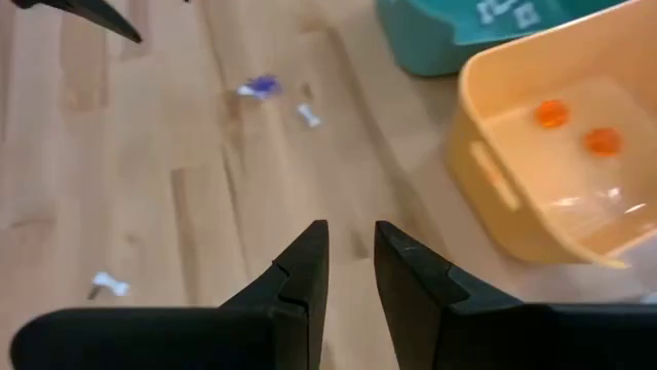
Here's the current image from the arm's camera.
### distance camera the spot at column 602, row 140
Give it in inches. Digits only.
10.5

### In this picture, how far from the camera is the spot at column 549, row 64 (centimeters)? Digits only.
24.9

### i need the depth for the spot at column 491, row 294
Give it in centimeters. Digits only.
6.3

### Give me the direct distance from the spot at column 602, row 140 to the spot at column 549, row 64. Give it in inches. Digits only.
3.1

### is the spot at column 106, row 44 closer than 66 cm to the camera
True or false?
true

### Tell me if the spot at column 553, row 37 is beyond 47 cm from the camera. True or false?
false

